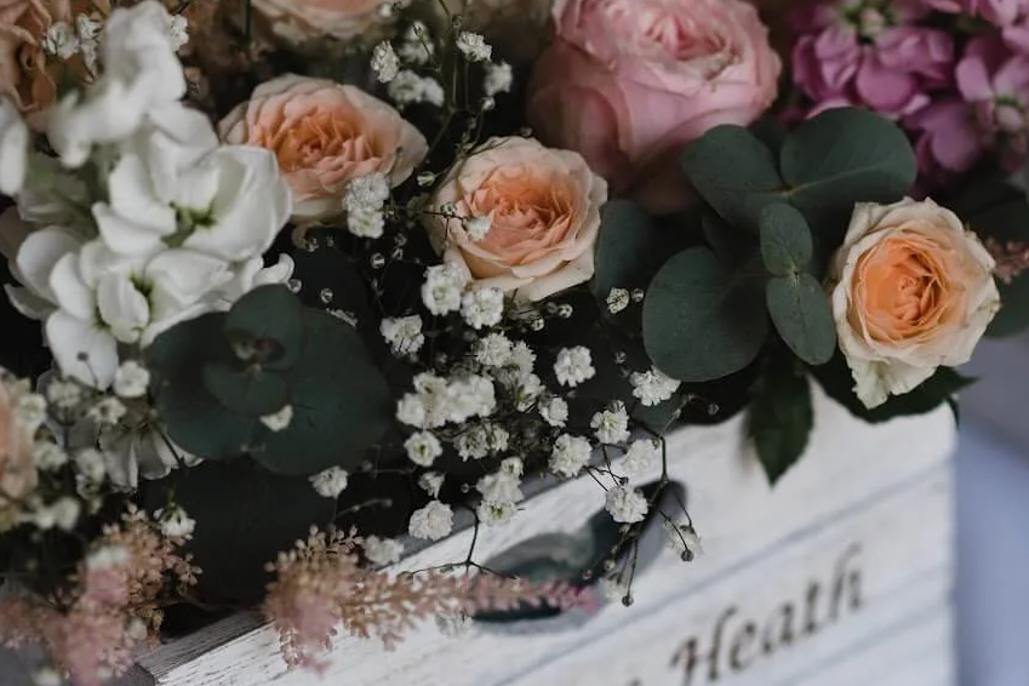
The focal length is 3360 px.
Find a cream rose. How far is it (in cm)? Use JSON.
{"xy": [909, 296], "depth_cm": 94.3}
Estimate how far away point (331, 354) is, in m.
0.905
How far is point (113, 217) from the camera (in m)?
0.874
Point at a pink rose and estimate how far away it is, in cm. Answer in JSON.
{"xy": [649, 79], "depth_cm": 97.9}
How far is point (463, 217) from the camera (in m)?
0.931
